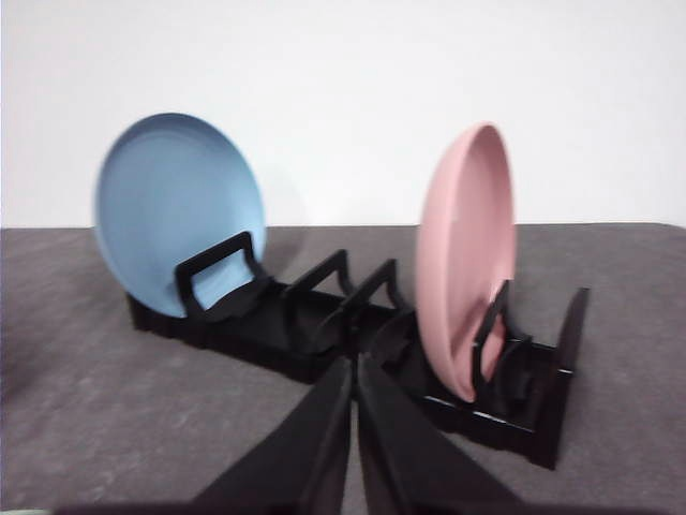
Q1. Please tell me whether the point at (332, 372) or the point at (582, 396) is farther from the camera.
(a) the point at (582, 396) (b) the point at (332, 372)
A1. a

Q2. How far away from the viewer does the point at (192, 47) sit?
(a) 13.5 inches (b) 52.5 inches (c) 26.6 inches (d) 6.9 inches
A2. c

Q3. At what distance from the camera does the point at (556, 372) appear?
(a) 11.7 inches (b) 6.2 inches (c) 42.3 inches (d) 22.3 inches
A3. a

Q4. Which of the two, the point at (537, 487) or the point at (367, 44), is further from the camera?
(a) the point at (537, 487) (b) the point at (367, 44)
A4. b

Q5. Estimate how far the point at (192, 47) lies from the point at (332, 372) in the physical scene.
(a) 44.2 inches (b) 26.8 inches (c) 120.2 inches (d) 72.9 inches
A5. b

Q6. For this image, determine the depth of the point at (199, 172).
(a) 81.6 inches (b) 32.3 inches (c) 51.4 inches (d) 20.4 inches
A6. d

